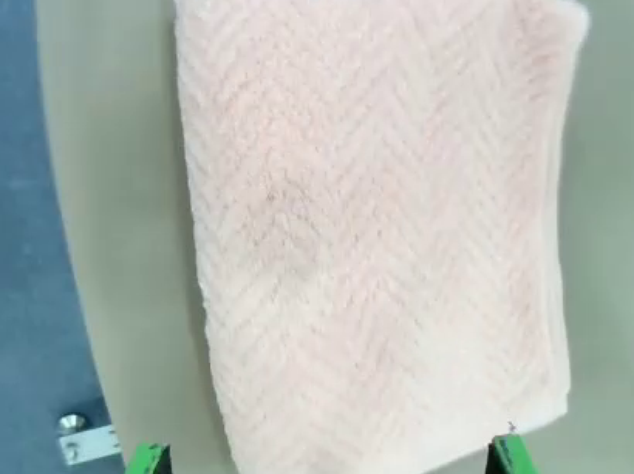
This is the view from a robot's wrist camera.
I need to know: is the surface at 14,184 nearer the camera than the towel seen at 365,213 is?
No.
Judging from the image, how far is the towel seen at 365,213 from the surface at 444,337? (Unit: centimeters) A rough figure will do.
The towel seen at 365,213 and the surface at 444,337 are 8 cm apart.
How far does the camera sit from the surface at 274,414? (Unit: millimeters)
From where the picture was taken, the surface at 274,414 is about 254 mm away.
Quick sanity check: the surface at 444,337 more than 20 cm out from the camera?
Yes.
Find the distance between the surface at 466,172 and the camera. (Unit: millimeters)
From where the picture was taken, the surface at 466,172 is about 277 mm away.
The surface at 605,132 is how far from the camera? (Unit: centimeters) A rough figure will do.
The distance from the camera to the surface at 605,132 is 38 cm.
